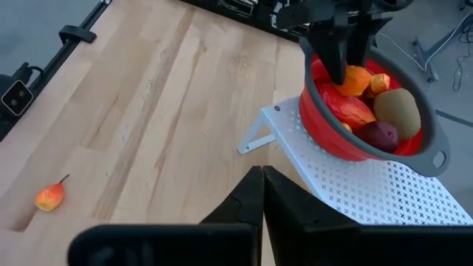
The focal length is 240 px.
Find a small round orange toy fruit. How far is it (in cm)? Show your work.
Pixel: (49, 196)
Edge pixels: (50, 186), (60, 203)
Size in pixels = sqrt((60 - 50)^2 + (203 - 186)^2) = 20 px
True size: about 2.6 cm
Depth = focal length * true size / size in pixels = 240 * 2.6 / 20 = 31.2 cm
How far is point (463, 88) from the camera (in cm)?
271.5
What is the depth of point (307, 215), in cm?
6.2
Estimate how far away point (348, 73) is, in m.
0.32
